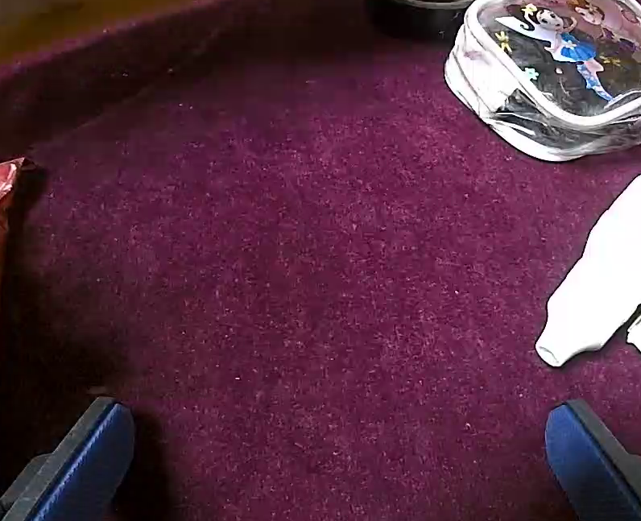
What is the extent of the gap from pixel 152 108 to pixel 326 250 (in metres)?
0.096

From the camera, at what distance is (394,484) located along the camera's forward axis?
104mm

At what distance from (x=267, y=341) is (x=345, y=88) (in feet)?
0.340

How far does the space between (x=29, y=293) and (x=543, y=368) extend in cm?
15.1

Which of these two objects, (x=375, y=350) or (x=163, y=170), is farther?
(x=163, y=170)

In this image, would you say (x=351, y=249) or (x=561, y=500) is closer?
(x=561, y=500)

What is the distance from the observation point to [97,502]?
0.086 meters

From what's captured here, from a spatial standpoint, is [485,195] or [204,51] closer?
[485,195]

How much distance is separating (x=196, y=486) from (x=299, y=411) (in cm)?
3.1

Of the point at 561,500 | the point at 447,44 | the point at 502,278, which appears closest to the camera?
the point at 561,500

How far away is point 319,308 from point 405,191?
1.87 inches

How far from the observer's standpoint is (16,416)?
114 mm

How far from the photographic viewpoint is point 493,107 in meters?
0.154

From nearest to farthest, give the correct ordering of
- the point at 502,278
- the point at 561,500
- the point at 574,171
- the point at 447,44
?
the point at 561,500
the point at 502,278
the point at 574,171
the point at 447,44

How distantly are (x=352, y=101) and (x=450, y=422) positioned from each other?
4.62 inches

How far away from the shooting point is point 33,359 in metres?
0.124

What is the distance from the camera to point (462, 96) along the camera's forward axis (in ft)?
0.557

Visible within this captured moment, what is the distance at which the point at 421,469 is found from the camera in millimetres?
105

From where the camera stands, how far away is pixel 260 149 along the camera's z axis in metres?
0.162

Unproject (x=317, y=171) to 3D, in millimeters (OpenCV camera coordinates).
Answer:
(-1, -28, 155)

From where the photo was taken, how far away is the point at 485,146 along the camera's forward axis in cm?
15.9

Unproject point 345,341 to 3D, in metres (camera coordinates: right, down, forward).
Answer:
(0.006, 0.020, 0.124)

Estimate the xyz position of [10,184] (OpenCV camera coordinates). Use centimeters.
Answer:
(-10.7, -2.6, 14.4)
